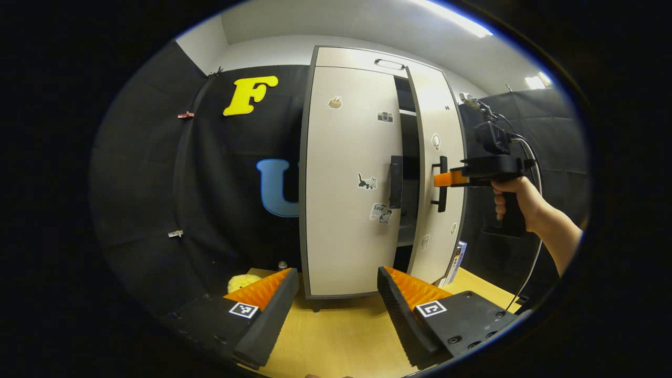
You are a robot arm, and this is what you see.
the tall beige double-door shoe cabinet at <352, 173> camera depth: 41.2 centimetres
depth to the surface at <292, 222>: 79.3 centimetres
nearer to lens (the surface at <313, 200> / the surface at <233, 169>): the surface at <313, 200>
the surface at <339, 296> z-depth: 45.8 centimetres
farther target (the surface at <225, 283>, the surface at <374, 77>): the surface at <225, 283>
